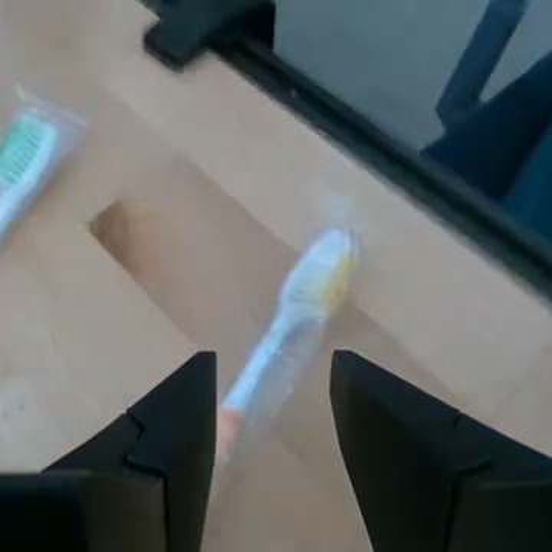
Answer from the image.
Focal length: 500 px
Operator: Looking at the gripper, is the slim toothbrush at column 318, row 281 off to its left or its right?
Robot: Right
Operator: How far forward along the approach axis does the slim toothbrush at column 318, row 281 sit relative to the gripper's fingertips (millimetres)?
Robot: Roughly 51 millimeters
